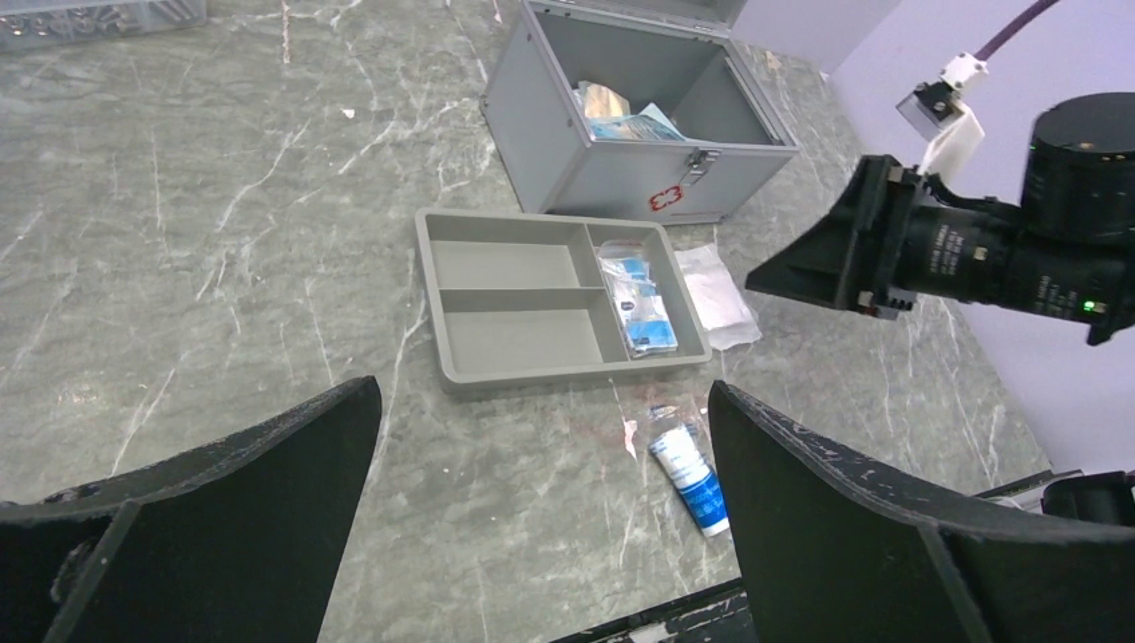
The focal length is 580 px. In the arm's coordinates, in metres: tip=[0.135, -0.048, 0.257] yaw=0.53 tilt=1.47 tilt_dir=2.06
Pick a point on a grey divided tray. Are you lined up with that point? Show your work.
Grey divided tray: at (522, 311)
Spot straight below the gripper: (368, 559)
Gap right in the image ≈ 0.084 m
Gap up in the image ≈ 0.198 m
Image right, in the arm's axes = (cos(yaw), sin(yaw)) = (cos(0.53), sin(0.53)) = (0.863, 0.506)
Image up, in the arm's axes = (-sin(yaw), cos(yaw)) = (-0.506, 0.863)
Move = gap right · image right + gap up · image up = 0.084 · (0.863, 0.506) + 0.198 · (-0.506, 0.863) = (-0.028, 0.213) m
New position = tip + move = (0.135, -0.048) + (-0.028, 0.213) = (0.107, 0.165) m
Length of the move = √((-0.028)² + 0.213²) = 0.215 m
Lined up (within 0.02 m)? 0.215 ≥ 0.02, so no
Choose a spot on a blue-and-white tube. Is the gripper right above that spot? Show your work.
Blue-and-white tube: at (675, 452)
Spot straight below the gripper: (368, 559)
Gap right in the image ≈ 0.205 m
Gap up in the image ≈ 0.092 m
Image right, in the arm's axes = (cos(yaw), sin(yaw)) = (cos(0.53), sin(0.53)) = (0.863, 0.506)
Image up, in the arm's axes = (-sin(yaw), cos(yaw)) = (-0.506, 0.863)
Move = gap right · image right + gap up · image up = 0.205 · (0.863, 0.506) + 0.092 · (-0.506, 0.863) = (0.130, 0.183) m
New position = tip + move = (0.135, -0.048) + (0.130, 0.183) = (0.265, 0.135) m
Length of the move = √(0.130² + 0.183²) = 0.224 m
Lined up (within 0.02 m)? 0.224 ≥ 0.02, so no
